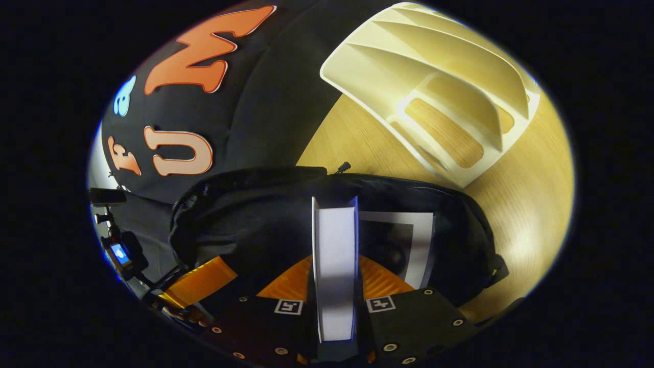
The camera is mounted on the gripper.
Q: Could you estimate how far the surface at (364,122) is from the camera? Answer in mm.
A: 359
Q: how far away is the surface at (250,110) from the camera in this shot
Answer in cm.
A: 39.6
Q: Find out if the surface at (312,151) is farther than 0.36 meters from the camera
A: Yep
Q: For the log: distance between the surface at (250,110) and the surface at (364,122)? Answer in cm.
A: 33.1
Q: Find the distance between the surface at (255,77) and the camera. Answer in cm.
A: 30.4
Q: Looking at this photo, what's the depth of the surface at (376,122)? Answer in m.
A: 0.324
